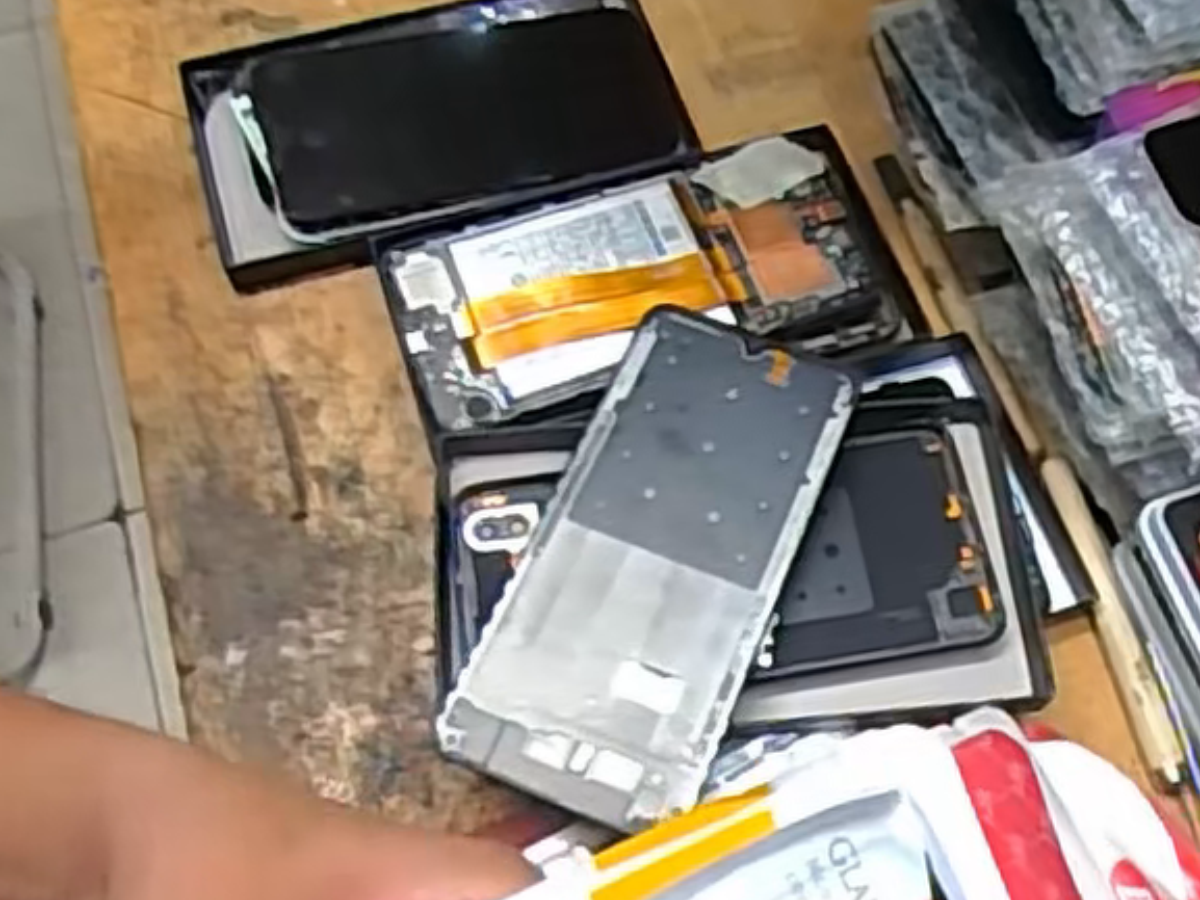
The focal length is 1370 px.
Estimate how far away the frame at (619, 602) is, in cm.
40.6
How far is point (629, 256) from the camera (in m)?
0.471
